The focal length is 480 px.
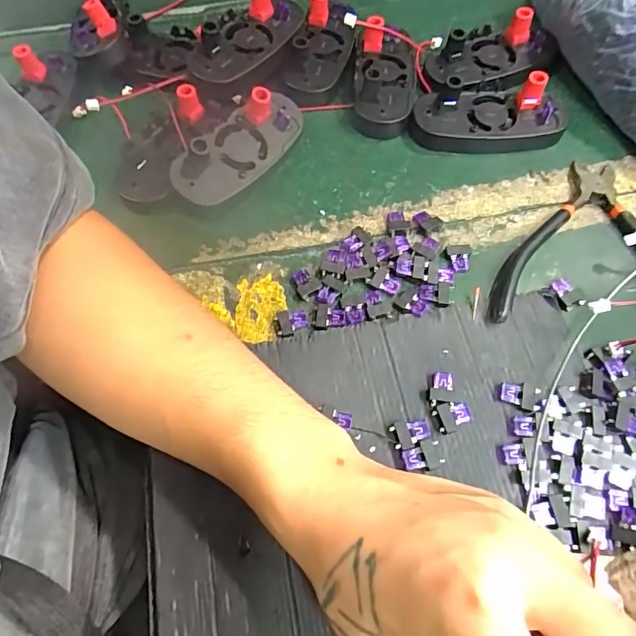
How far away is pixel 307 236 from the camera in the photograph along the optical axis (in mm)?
336

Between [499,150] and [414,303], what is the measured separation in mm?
151

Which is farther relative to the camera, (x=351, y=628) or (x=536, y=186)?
(x=536, y=186)

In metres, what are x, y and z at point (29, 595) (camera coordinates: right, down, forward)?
(-0.160, 0.154, 0.264)

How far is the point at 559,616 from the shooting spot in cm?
15.5

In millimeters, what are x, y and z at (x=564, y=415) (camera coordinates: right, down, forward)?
(139, 55, 270)

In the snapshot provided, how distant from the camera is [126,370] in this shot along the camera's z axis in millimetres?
222

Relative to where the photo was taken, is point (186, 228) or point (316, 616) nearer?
point (316, 616)

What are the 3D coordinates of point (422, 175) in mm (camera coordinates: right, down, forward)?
(78, -107, 357)

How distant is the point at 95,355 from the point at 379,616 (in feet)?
0.540

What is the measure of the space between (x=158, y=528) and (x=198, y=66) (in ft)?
1.049

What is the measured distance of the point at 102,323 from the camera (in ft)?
0.757

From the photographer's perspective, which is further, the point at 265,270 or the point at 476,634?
the point at 265,270

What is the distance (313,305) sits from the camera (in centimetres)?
30.8

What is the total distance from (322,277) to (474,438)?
13.5 centimetres

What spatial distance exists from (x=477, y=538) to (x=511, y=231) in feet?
0.747

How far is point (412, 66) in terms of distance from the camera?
388 millimetres

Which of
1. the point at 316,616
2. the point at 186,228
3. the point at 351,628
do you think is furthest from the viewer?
the point at 186,228

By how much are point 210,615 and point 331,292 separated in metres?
0.189

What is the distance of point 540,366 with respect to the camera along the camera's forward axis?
282mm

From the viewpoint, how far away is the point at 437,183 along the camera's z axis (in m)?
0.354

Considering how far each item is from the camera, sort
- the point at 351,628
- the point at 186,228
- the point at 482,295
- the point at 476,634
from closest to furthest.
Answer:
the point at 476,634 < the point at 351,628 < the point at 482,295 < the point at 186,228

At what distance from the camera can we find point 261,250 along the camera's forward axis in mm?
332
